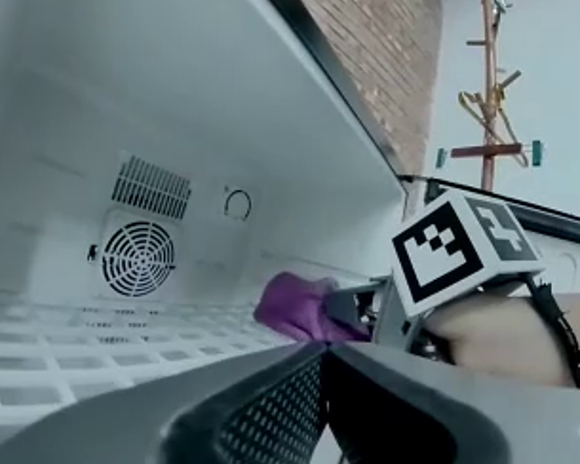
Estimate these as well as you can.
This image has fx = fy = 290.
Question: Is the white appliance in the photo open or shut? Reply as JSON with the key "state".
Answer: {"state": "open"}

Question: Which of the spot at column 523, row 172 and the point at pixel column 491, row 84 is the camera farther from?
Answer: the spot at column 523, row 172

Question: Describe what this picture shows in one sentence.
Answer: A gripper's view into a white, fridge-like compartment with a rack and a round vent, where another gripper device with a black-and-white marker cube is by a purple item, and a brick wall is in the background.

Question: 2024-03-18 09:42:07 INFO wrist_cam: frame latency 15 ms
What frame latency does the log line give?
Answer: 15 ms

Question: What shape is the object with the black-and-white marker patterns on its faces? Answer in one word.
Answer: Cube

